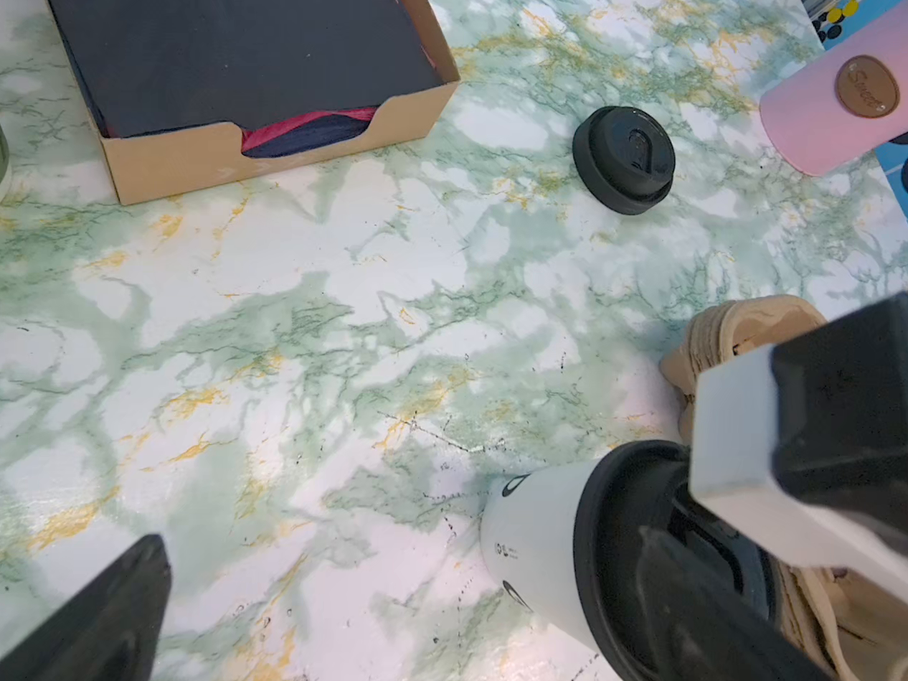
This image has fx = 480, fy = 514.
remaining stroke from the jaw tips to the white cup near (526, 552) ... 3.5 in
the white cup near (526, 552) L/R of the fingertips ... Right
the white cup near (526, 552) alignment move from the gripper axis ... 2.5 in to the right, 4.8 in down
